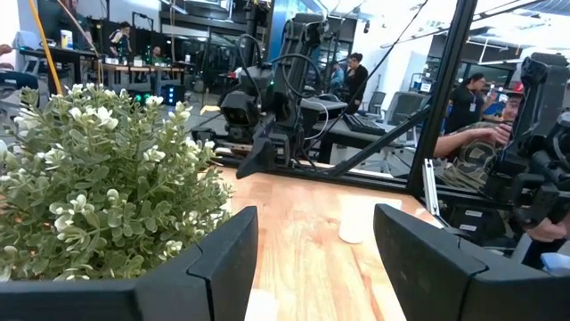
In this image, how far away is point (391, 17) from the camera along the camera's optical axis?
3938 mm

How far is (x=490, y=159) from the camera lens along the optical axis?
31.81 inches

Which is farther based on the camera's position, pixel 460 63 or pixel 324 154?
pixel 324 154

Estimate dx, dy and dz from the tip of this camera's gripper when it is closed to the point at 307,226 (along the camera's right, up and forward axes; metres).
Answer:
(0.027, -0.093, 0.411)

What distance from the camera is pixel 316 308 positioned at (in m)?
0.33

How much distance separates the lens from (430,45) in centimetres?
385.3

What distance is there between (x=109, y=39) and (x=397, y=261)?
442.4 cm

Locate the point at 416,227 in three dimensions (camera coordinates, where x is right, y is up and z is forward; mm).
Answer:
(37, -18, 82)

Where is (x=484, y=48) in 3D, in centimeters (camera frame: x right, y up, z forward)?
(281.3, 164.8, 408.1)

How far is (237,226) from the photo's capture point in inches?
3.42

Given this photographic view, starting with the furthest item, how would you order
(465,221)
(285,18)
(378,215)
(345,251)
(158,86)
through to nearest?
1. (158,86)
2. (285,18)
3. (465,221)
4. (345,251)
5. (378,215)

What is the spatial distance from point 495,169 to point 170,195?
0.86 m

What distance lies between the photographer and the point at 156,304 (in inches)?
1.60

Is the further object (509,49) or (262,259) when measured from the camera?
(509,49)

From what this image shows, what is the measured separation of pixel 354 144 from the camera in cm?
124.0

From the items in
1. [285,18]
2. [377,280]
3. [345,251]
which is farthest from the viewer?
[285,18]

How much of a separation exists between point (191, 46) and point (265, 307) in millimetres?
4476

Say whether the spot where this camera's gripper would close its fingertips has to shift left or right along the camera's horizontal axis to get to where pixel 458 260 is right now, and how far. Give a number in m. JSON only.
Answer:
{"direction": "right", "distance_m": 0.027}

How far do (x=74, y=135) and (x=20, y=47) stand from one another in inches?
166.49

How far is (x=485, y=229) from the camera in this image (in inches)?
31.12

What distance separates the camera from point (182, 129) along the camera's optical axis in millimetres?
204

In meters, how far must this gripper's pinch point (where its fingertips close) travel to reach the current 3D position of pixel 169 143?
0.13

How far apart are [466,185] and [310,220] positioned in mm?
569

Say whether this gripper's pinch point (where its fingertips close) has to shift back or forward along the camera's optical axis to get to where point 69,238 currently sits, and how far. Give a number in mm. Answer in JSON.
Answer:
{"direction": "forward", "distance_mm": 28}

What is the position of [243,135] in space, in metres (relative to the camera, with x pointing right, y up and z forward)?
(-0.076, 0.049, 0.504)

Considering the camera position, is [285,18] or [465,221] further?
[285,18]

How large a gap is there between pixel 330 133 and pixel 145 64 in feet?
11.51
